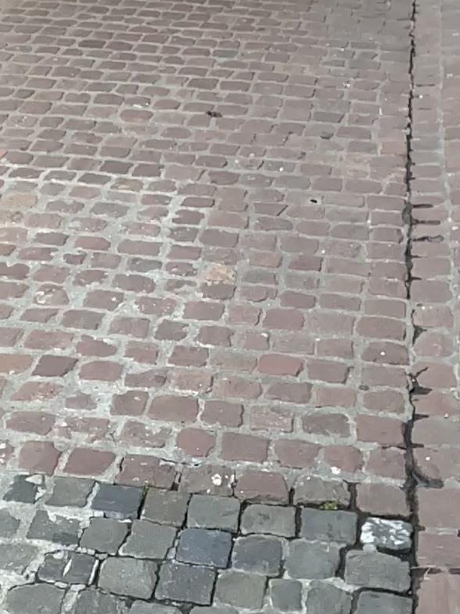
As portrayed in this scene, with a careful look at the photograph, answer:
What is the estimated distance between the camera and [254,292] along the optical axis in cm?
311

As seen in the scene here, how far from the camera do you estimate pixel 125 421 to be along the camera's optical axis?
2.58m

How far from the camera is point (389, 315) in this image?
3024mm

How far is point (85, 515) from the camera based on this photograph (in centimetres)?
230

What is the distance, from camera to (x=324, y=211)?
140 inches

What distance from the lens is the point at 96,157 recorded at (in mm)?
3838

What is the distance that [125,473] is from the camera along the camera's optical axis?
2416 mm

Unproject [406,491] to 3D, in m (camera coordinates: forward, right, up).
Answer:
(2.40, 0.34, -0.35)

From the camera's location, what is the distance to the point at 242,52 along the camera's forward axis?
188 inches

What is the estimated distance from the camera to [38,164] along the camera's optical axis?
3.78 meters
